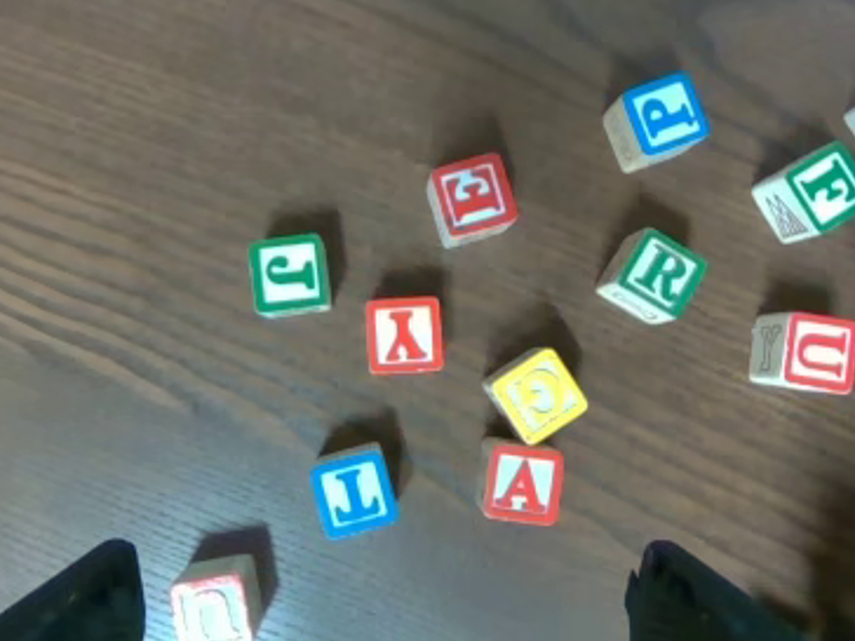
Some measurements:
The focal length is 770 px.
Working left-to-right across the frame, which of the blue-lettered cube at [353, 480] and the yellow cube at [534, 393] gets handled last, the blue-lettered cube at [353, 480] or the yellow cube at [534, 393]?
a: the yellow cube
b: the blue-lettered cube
a: the yellow cube

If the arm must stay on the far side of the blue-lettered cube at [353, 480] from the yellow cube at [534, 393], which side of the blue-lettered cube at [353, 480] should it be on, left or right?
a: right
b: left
b: left

